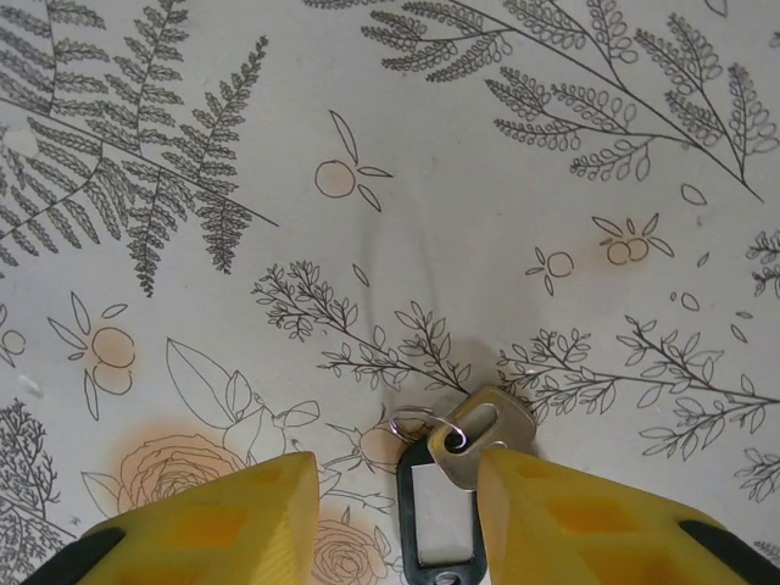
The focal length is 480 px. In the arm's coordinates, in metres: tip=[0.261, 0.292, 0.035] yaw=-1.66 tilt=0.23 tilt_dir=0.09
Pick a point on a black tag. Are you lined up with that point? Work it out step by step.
Black tag: pixel (441, 517)
Going straight down, the gripper lands at: (401, 420)
Error right in the picture ~ 0.010 m
Error up in the picture ~ -0.028 m
Picture right, in the arm's axes = (cos(yaw), sin(yaw)) = (cos(-1.66), sin(-1.66)) = (-0.089, -0.996)
Picture up, in the arm's axes = (-sin(yaw), cos(yaw)) = (0.996, -0.089)
Move = error right * picture right + error up * picture up = 0.010 * (-0.089, -0.996) + (-0.028) * (0.996, -0.089) = (-0.029, -0.007) m
Target = tip + move = (0.261, 0.292) + (-0.029, -0.007) = (0.232, 0.285) m
Distance to move = sqrt((-0.029)**2 + (-0.007)**2) = 0.030 m
Lined up (within 0.02 m)? 0.030 >= 0.02, so no
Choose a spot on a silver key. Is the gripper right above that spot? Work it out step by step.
Silver key: pixel (488, 436)
Going straight down, the gripper lands at: (401, 420)
Error right in the picture ~ 0.020 m
Error up in the picture ~ -0.003 m
Picture right, in the arm's axes = (cos(yaw), sin(yaw)) = (cos(-1.66), sin(-1.66)) = (-0.089, -0.996)
Picture up, in the arm's axes = (-sin(yaw), cos(yaw)) = (0.996, -0.089)
Move = error right * picture right + error up * picture up = 0.020 * (-0.089, -0.996) + (-0.003) * (0.996, -0.089) = (-0.005, -0.020) m
Target = tip + move = (0.261, 0.292) + (-0.005, -0.020) = (0.256, 0.272) m
Distance to move = sqrt((-0.005)**2 + (-0.020)**2) = 0.021 m
Lined up (within 0.02 m)? 0.021 >= 0.02, so no
